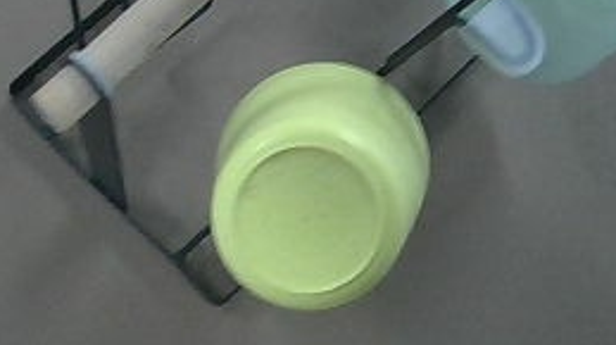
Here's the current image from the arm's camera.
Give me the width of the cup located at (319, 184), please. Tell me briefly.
The cup located at (319, 184) is roughly 66 millimetres across.

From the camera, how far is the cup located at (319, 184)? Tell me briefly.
The cup located at (319, 184) appears at a camera distance of 327 millimetres.

